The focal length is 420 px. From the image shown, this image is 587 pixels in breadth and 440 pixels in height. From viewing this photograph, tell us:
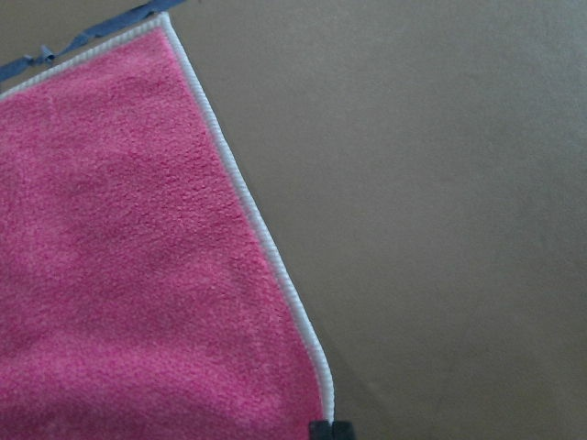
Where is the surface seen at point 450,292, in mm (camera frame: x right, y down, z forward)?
(65, 31, 177)

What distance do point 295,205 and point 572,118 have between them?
0.427 ft

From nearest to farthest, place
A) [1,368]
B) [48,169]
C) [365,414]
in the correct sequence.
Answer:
[365,414]
[1,368]
[48,169]

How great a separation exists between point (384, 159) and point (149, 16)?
6.11 inches

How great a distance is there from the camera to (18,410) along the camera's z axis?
18.4 centimetres

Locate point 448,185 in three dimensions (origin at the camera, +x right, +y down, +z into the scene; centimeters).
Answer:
(6.8, -1.5, 18.9)

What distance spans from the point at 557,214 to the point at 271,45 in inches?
6.20

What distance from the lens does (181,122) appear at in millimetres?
214

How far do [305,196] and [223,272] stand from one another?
5.1cm

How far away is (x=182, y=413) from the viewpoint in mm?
172

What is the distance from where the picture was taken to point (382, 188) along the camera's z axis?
193 mm

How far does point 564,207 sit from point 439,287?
0.063 metres

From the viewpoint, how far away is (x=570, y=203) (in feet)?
0.590

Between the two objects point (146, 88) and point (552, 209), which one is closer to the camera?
point (552, 209)

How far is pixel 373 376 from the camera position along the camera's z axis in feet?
0.566

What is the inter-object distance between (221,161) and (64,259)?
0.088 metres

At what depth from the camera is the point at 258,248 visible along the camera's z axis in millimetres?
191

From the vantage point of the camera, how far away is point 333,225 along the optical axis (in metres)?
0.191

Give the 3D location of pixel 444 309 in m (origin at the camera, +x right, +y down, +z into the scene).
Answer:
(0.062, 0.038, 0.176)

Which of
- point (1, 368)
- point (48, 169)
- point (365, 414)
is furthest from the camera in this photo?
point (48, 169)

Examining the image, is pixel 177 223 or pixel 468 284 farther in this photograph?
pixel 177 223

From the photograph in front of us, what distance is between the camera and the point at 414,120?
0.654 feet

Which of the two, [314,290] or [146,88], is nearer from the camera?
[314,290]
